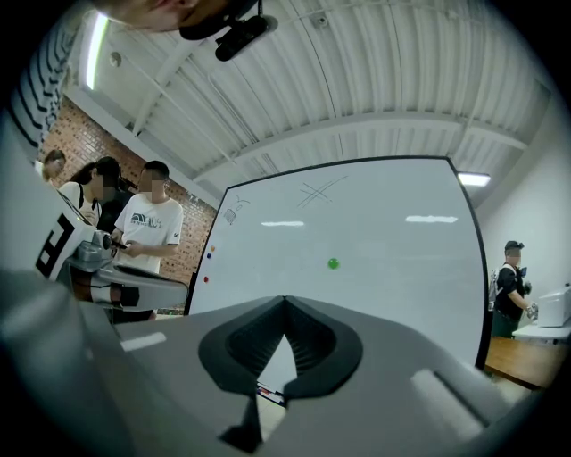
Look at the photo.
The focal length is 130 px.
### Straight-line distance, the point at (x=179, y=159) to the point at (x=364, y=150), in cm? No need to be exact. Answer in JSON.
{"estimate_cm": 304}

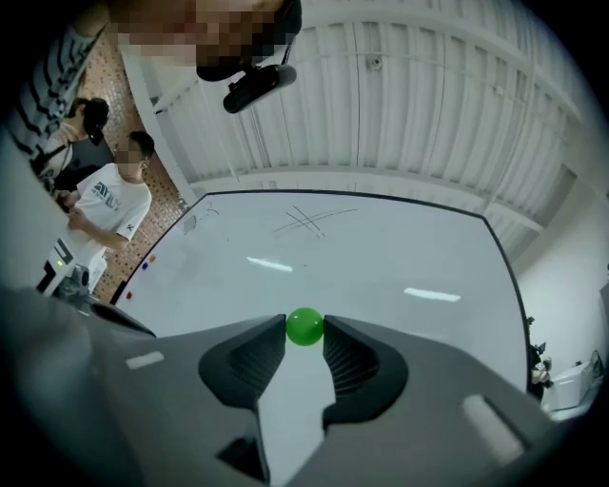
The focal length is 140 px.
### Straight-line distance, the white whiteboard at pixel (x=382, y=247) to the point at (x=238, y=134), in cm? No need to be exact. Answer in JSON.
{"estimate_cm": 199}

